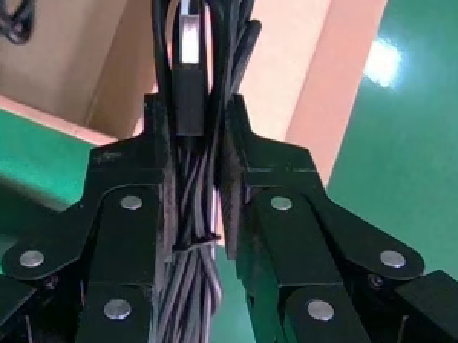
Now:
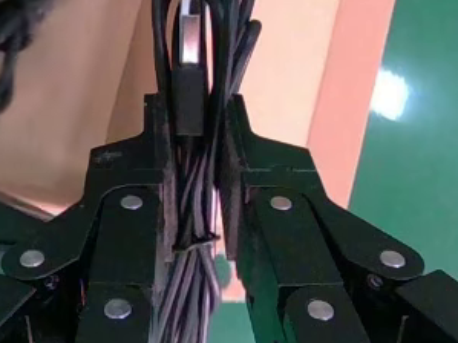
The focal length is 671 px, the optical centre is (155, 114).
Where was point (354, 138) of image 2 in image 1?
[346, 100]
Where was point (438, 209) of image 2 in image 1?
[428, 165]
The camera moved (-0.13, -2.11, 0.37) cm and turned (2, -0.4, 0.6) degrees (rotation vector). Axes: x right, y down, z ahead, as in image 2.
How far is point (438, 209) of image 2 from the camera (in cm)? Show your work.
Same point in image 1: (428, 165)
Lens distortion: small
Corrected for the turn = (428, 165) rotated by (-2, 0.4, -0.6) degrees = (435, 186)
Shift in y = 186 − 209 = -23 px
Pixels from centre = 186 − 114 = 72 px
Depth = (focal length × move down − pixels from centre × move ahead) / shift = (671 × (-2.11) − 72 × 0.37) / (-23) = (-1415.81 − 26.64) / (-23) = -1442.45 / (-23) = 62.7 cm
